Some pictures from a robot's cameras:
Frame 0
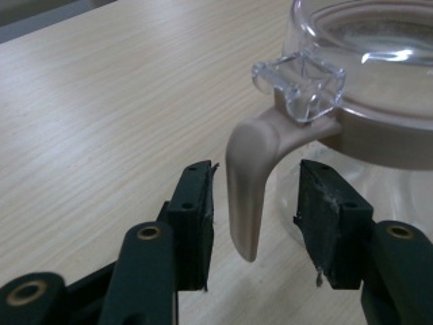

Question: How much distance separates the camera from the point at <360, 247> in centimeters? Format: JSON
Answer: {"result_cm": 7.3}

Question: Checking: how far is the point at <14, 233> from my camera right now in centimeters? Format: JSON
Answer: {"result_cm": 17.7}

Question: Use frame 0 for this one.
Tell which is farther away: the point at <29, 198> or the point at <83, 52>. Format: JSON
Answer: {"result": "point at <83, 52>"}

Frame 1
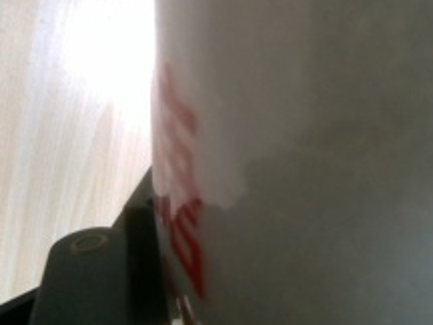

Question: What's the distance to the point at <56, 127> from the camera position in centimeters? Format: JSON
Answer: {"result_cm": 22.6}

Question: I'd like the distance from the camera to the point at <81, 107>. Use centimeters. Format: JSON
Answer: {"result_cm": 23.9}

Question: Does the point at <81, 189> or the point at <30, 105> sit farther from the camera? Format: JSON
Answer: {"result": "point at <81, 189>"}

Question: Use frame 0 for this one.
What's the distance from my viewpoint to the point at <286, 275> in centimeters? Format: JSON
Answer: {"result_cm": 14.4}

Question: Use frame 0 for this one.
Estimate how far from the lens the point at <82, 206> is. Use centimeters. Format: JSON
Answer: {"result_cm": 18.6}

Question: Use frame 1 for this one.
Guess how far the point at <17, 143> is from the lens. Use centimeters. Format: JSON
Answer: {"result_cm": 20.6}

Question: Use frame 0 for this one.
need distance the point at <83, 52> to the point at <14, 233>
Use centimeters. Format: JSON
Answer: {"result_cm": 21.9}

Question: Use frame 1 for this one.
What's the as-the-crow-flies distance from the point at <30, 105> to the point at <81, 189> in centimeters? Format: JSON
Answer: {"result_cm": 6.4}

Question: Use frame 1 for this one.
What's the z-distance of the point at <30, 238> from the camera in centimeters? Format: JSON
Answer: {"result_cm": 23.0}

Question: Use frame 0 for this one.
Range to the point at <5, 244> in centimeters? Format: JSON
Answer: {"result_cm": 17.3}

